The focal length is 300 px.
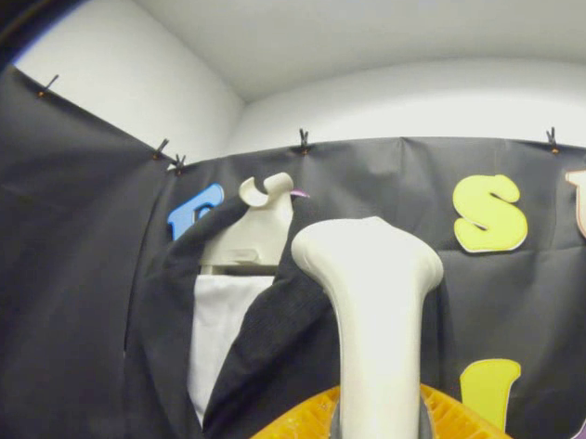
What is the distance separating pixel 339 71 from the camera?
5.985ft

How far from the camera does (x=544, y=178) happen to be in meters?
0.590

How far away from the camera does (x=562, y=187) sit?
54.8cm

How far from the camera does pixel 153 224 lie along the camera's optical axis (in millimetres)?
1073

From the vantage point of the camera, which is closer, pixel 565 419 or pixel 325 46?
pixel 565 419

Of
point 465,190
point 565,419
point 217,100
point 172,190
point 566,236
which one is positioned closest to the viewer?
point 565,419

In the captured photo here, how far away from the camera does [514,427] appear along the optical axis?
0.342 meters

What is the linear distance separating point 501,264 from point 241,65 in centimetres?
215.3

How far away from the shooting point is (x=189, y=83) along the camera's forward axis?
173.1cm

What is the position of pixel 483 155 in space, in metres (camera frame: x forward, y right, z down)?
(0.708, 0.514, -0.234)

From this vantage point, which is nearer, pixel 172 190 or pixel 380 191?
pixel 380 191

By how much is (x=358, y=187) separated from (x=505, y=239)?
43.4cm

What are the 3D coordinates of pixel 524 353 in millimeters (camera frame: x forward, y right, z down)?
(423, 469, 315)

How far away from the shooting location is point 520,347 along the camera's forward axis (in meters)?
0.433

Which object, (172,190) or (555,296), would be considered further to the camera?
(172,190)

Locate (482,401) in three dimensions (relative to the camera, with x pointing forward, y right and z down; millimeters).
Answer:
(407, 363, 426)

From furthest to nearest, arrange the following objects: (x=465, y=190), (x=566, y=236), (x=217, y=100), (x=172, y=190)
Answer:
(x=217, y=100) → (x=172, y=190) → (x=465, y=190) → (x=566, y=236)

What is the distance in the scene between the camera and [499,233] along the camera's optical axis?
0.583 metres

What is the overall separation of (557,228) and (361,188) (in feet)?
1.784

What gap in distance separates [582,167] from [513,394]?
2.443 ft

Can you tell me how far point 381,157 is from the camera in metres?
0.850

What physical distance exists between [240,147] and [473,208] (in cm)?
159.7

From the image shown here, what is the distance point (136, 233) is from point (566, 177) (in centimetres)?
138.6
